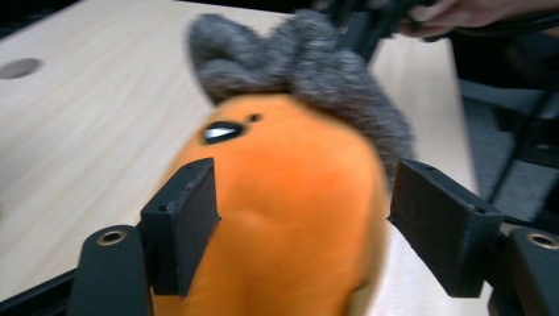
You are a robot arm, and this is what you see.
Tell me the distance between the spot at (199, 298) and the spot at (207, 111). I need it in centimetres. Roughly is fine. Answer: 22 cm.
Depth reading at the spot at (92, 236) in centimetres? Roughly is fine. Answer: 6 cm.
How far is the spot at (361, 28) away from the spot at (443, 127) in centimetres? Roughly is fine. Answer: 20 cm.
